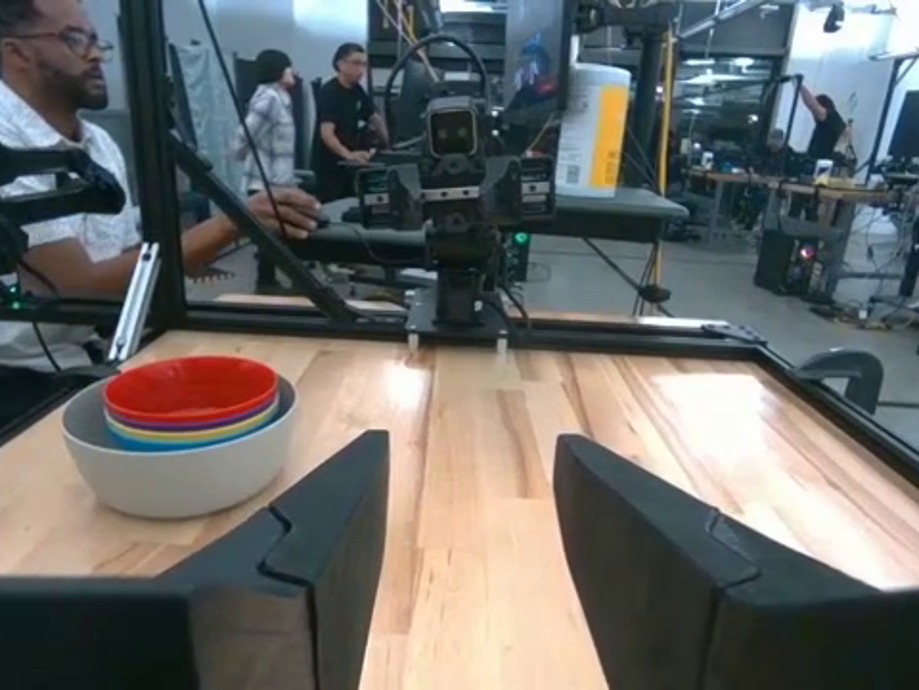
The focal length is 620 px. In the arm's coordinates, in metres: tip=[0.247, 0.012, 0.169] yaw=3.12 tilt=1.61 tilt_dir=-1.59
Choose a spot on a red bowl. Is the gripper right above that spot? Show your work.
Red bowl: at (192, 390)
Going straight down, the gripper lands: below the image
Offset right in the image ≈ -0.196 m
Offset up in the image ≈ 0.372 m
Image right, in the arm's axes = (cos(yaw), sin(yaw)) = (cos(3.12), sin(3.12)) = (-1.000, 0.022)
Image up, in the arm's axes = (-sin(yaw), cos(yaw)) = (-0.022, -1.000)
Move = offset right * image right + offset up * image up = -0.196 * (-1.000, 0.022) + 0.372 * (-0.022, -1.000) = (0.188, -0.376) m
Target = tip + move = (0.247, 0.012) + (0.188, -0.376) = (0.435, -0.364) m
Length of the move = sqrt(0.188^2 + (-0.376)^2) = 0.420 m
Lined up (within 0.02 m)? 0.420 >= 0.02, so no
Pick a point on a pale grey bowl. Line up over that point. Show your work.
Pale grey bowl: at (179, 470)
Going straight down, the gripper lands: below the image
Offset right in the image ≈ -0.167 m
Offset up in the image ≈ 0.262 m
Image right, in the arm's axes = (cos(yaw), sin(yaw)) = (cos(3.12), sin(3.12)) = (-1.000, 0.022)
Image up, in the arm's axes = (-sin(yaw), cos(yaw)) = (-0.022, -1.000)
Move = offset right * image right + offset up * image up = -0.167 * (-1.000, 0.022) + 0.262 * (-0.022, -1.000) = (0.161, -0.266) m
Target = tip + move = (0.247, 0.012) + (0.161, -0.266) = (0.408, -0.254) m
Length of the move = sqrt(0.161^2 + (-0.266)^2) = 0.311 m
Lined up to begin with (within 0.02 m)? 0.311 >= 0.02, so no
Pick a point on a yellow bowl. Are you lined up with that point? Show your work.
Yellow bowl: at (194, 436)
Going straight down, the gripper lands: below the image
Offset right in the image ≈ -0.160 m
Offset up in the image ≈ 0.277 m
Image right, in the arm's axes = (cos(yaw), sin(yaw)) = (cos(3.12), sin(3.12)) = (-1.000, 0.022)
Image up, in the arm's axes = (-sin(yaw), cos(yaw)) = (-0.022, -1.000)
Move = offset right * image right + offset up * image up = -0.160 * (-1.000, 0.022) + 0.277 * (-0.022, -1.000) = (0.154, -0.281) m
Target = tip + move = (0.247, 0.012) + (0.154, -0.281) = (0.401, -0.269) m
Length of the move = sqrt(0.154^2 + (-0.281)^2) = 0.320 m
Lined up (within 0.02 m)? 0.320 >= 0.02, so no
